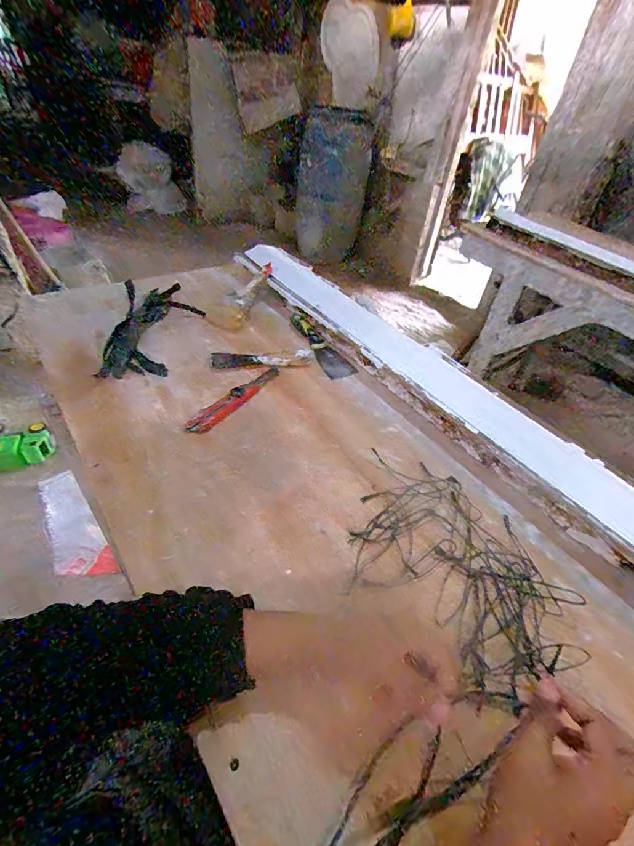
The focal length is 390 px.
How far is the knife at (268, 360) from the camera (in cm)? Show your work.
Edges: (210, 362), (312, 358)
Actual size across the view ≈ 17.8 cm
Size in the image = √((312 − 210)² + (362 − 358)²) = 102 px
Depth = focal length × actual size / size in the image = 390 × 17.8 / 102 = 68.1 cm
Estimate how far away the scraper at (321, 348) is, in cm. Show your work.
Edges: (290, 315), (346, 377)
Actual size across the view ≈ 15.8 cm
Size in the image = √((346 − 290)² + (377 − 315)²) = 84 px
Depth = focal length × actual size / size in the image = 390 × 15.8 / 84 = 73.4 cm
